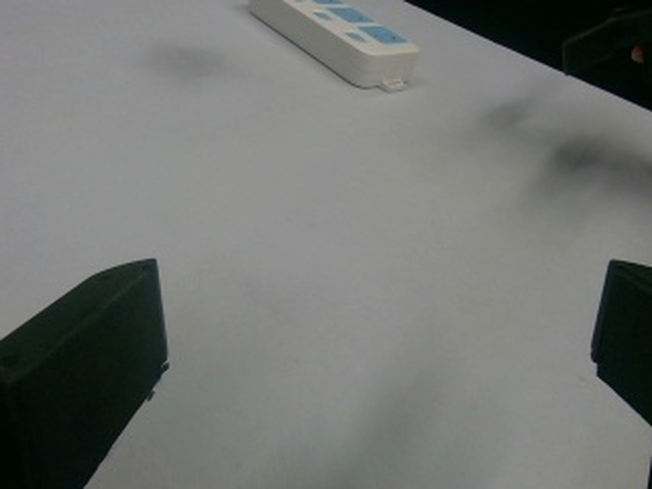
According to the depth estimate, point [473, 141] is 33.0 cm from the camera.
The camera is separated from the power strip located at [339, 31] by 35.5 cm.
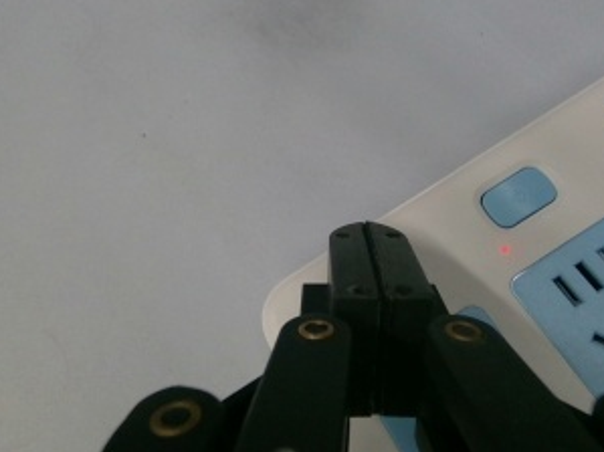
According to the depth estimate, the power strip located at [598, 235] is 10.1 cm from the camera.
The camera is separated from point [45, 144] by 18.8 cm.
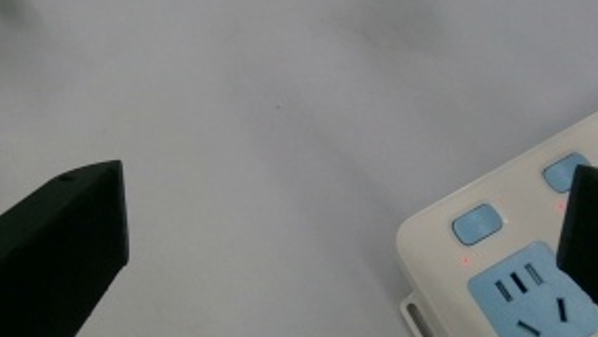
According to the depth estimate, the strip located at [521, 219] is 17.4 cm from the camera.
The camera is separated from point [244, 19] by 27.2 cm.
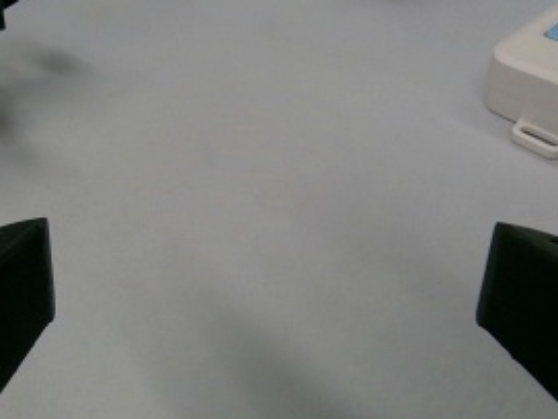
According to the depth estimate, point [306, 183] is 21.4 cm from the camera.
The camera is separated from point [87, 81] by 32.6 cm.
